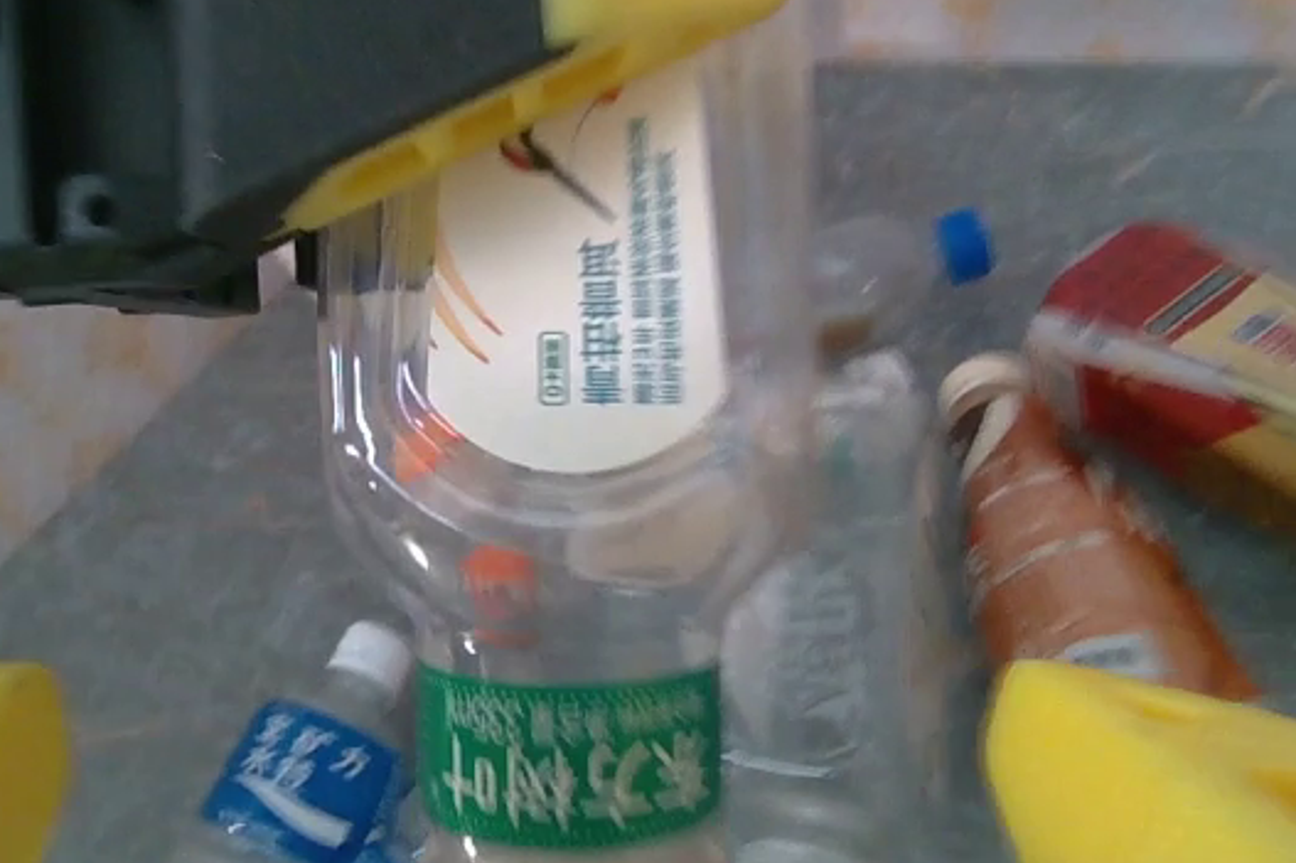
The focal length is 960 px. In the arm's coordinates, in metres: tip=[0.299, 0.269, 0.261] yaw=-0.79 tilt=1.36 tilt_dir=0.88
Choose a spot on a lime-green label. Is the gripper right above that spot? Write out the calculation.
Lime-green label: pixel (527, 765)
Going straight down, the gripper lands at: (620, 810)
Offset right in the picture ≈ -0.009 m
Offset up in the picture ≈ 0.004 m
Picture right, in the arm's axes = (cos(yaw), sin(yaw)) = (cos(-0.79), sin(-0.79)) = (0.704, -0.710)
Picture up, in the arm's axes = (-sin(yaw), cos(yaw)) = (0.710, 0.704)
Move = offset right × picture right + offset up × picture up = -0.009 × (0.704, -0.710) + 0.004 × (0.710, 0.704) = (-0.003, 0.009) m
Target = tip + move = (0.299, 0.269) + (-0.003, 0.009) = (0.296, 0.278) m
Length of the move = √((-0.003)² + 0.009²) = 0.009 m
Lined up (within 0.02 m)? 0.009 < 0.02, so yes
